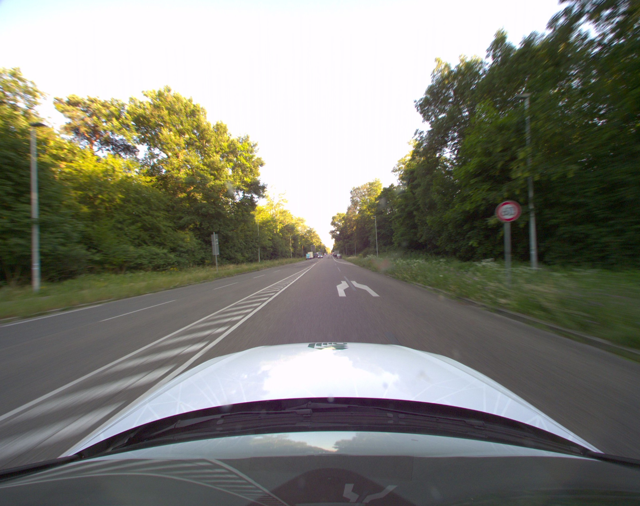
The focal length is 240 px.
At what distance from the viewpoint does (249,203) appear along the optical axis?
3080cm

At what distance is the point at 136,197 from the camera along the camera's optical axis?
21957 mm

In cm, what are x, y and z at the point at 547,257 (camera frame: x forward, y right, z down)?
(1157, 1077, 28)

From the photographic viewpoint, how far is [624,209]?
8944 mm

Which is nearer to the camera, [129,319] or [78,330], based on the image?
[78,330]

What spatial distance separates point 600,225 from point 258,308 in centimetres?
1361

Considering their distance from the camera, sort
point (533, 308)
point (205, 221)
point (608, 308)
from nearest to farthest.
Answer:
point (608, 308) < point (533, 308) < point (205, 221)

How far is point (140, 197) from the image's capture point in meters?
23.9

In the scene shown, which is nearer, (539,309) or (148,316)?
(539,309)

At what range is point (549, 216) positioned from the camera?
34.8 ft

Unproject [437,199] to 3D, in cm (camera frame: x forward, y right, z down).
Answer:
(1869, 883, -400)

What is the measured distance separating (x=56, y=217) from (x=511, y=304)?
21.5 m

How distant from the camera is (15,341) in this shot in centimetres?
544

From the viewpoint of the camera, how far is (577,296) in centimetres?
484

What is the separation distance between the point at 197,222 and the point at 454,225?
86.8 feet

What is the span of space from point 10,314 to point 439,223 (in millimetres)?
23002

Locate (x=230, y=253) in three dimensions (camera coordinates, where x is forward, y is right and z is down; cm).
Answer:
(3365, -1313, 29)

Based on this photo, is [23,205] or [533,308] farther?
[23,205]

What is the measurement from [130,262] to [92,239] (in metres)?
4.55

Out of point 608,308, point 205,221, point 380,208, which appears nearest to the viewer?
point 608,308

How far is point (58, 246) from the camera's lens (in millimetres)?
13054

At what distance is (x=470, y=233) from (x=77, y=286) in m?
23.5

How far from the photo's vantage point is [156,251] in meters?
20.7
